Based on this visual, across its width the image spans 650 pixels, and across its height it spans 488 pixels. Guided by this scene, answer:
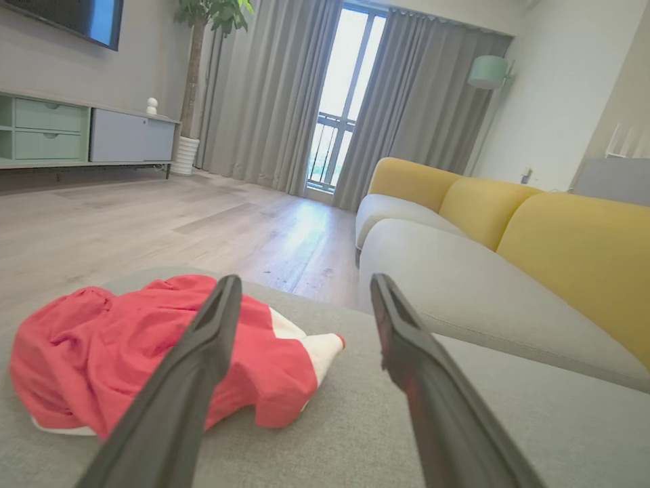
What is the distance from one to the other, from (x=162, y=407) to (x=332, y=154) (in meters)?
3.942

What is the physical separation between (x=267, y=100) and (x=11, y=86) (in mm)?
2351

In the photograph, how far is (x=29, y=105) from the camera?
1.463 meters

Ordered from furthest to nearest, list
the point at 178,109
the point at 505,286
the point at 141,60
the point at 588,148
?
the point at 178,109 → the point at 141,60 → the point at 588,148 → the point at 505,286

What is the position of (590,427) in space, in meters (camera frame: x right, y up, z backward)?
(0.277, -0.191, -0.343)

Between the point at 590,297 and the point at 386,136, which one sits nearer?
the point at 590,297

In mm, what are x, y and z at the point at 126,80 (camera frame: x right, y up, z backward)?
(-1522, 1259, -2453)

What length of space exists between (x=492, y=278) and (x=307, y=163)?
301.9 cm

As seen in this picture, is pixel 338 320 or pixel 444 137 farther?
pixel 444 137

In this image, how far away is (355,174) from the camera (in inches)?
146.21

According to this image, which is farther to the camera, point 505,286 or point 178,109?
point 178,109

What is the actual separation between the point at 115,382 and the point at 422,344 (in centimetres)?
22.8

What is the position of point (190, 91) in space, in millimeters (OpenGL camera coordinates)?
(-1241, 1407, -3015)

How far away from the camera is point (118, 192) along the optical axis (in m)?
2.017

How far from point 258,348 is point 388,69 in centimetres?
377.3

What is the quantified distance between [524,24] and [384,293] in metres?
4.052

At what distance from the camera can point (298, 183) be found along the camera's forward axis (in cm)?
377.2

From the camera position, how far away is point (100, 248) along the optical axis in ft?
4.114

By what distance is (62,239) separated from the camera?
122.7 centimetres

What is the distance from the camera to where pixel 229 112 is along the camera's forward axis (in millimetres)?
3673

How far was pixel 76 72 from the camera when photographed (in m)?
2.013

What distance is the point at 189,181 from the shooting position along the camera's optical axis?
2959 millimetres

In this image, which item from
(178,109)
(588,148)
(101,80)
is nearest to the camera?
(588,148)
